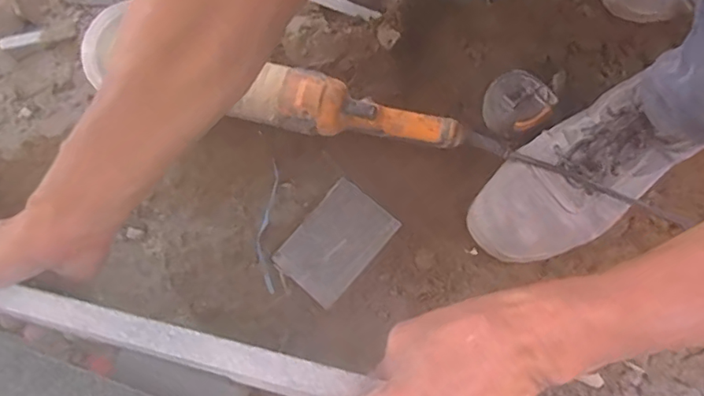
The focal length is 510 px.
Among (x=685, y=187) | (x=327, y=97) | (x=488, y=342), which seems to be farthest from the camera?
(x=685, y=187)

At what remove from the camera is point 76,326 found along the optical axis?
1.295ft

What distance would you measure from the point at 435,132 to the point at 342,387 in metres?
0.30

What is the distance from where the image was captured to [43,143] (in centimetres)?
62.2

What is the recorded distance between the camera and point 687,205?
1.909ft

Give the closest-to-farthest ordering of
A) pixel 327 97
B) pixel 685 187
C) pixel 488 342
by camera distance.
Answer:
1. pixel 488 342
2. pixel 327 97
3. pixel 685 187

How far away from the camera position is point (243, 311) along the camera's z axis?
0.55 meters

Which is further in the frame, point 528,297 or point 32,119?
point 32,119

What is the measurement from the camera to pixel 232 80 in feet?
1.12

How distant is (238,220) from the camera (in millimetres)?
574

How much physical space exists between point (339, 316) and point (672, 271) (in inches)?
13.46

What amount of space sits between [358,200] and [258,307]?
157mm

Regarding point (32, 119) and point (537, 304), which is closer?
point (537, 304)

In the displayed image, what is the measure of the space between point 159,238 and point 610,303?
457 mm

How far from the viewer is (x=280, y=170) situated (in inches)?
23.12

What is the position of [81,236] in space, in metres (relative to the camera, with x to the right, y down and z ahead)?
(-0.200, 0.028, 0.378)

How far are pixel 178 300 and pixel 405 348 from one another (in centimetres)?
31.5

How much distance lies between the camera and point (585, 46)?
0.61 m

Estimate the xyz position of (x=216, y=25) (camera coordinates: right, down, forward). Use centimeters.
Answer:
(-8.2, -10.5, 31.2)

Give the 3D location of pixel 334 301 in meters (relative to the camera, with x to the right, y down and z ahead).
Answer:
(-0.019, 0.110, 0.543)

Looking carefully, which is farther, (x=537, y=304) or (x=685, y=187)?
(x=685, y=187)

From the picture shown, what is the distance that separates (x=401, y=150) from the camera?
1.919 ft

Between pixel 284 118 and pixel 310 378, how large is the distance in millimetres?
292
